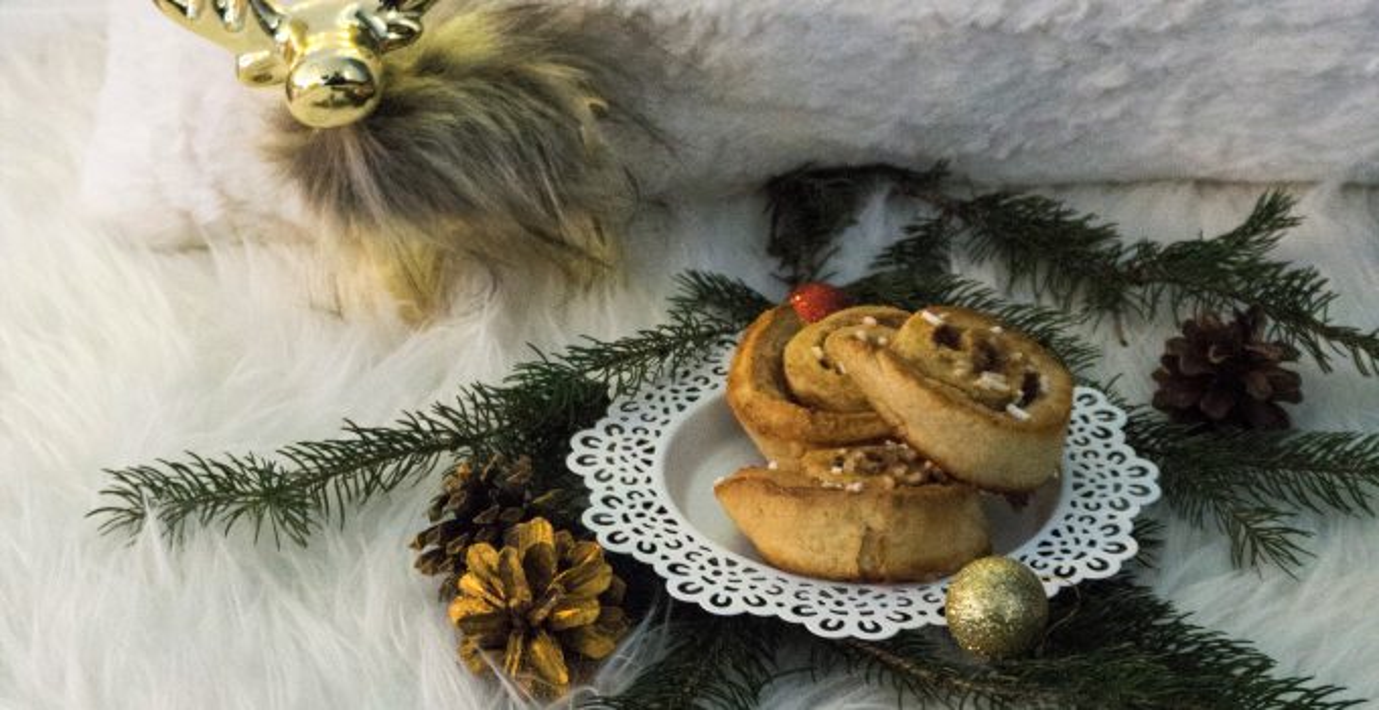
the pine cone at pixel [538, 605]_width: 0.056 m.
the brown pine cone at pixel [1227, 374]–the evergreen sprig at pixel [426, 439] distance: 0.297 m.
the golden brown cinnamon bun at pixel [858, 516] length: 0.088 m.
range to the golden brown cinnamon bun at pixel [858, 516]: 0.839 m.
spatial distance the pine cone at pixel [538, 605] to the golden brown cinnamon bun at pixel [858, 516]: 0.109 m.
distance from camera to the white lace plate: 0.847 m.
est. length of the white lace plate: 0.185 m.
